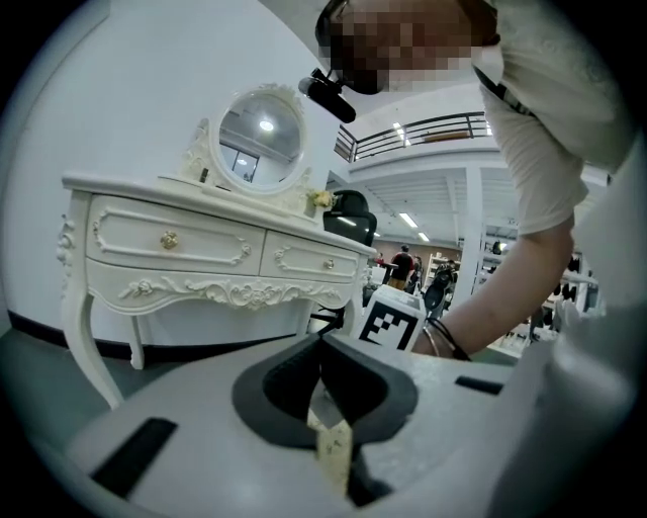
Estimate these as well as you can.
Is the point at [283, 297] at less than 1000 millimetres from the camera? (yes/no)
Yes.
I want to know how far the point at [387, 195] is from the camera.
363.4 centimetres.
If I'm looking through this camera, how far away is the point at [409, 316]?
14.8 centimetres.
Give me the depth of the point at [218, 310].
67.5 centimetres.
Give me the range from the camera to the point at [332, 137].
91.5 centimetres.
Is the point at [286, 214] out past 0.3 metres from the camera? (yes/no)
Yes.
